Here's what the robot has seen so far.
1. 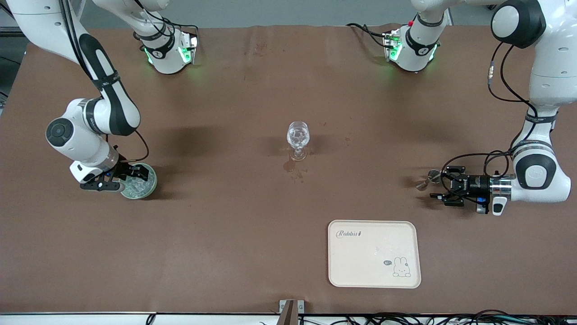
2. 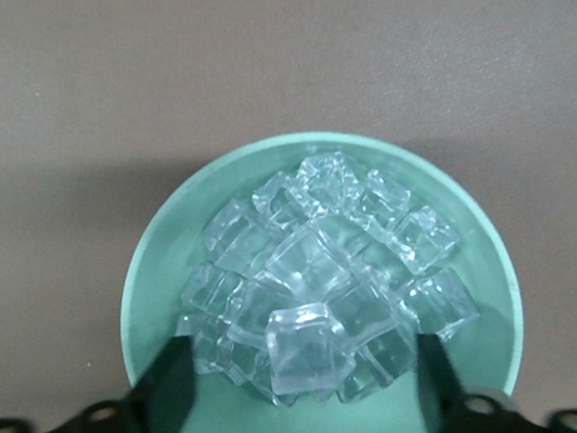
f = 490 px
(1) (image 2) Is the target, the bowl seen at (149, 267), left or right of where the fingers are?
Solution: left
